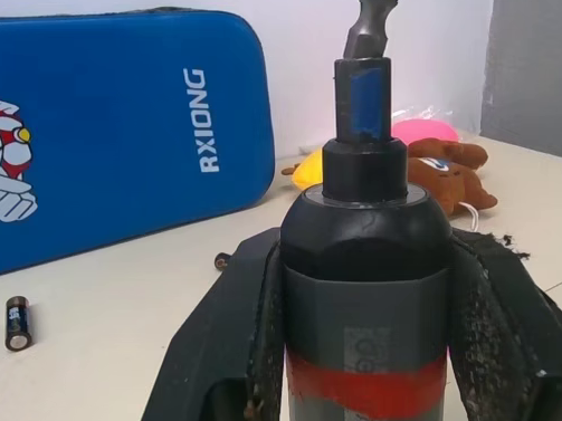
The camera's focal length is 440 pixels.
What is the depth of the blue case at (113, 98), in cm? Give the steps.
Actual size ≈ 19.5 cm
Edges: (109, 15), (121, 240)
Size in the image = √((121 − 109)² + (240 − 15)²) = 225 px
Distance from the camera = focal length × actual size / size in the image = 440 × 19.5 / 225 = 38.1 cm
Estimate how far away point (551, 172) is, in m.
0.54
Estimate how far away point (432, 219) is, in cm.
8.4
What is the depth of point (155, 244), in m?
0.41
